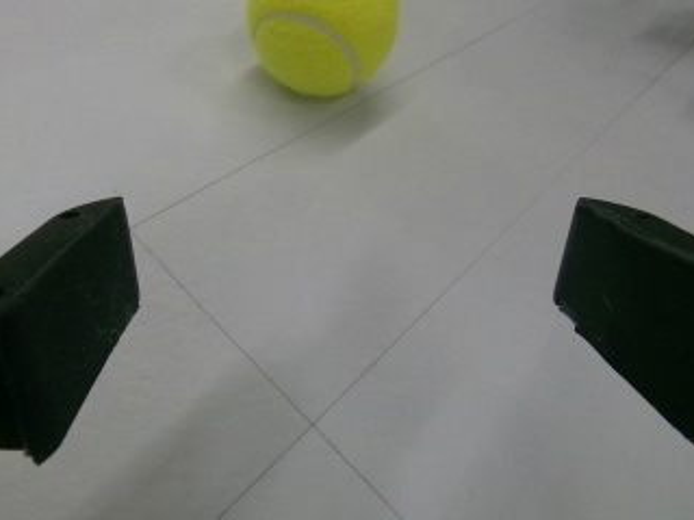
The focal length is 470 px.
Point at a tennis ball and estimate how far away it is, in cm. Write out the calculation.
Location: (322, 37)
Opposite edges: (256, 47), (389, 47)
Span in pixels = 389 − 256 = 133 px
Physical span ≈ 5.6 cm
Distance = focal length × physical span / span in pixels = 470 × 5.6 / 133 = 19.8 cm
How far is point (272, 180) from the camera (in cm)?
18.9
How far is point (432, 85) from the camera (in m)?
0.249
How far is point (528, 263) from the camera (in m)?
0.186
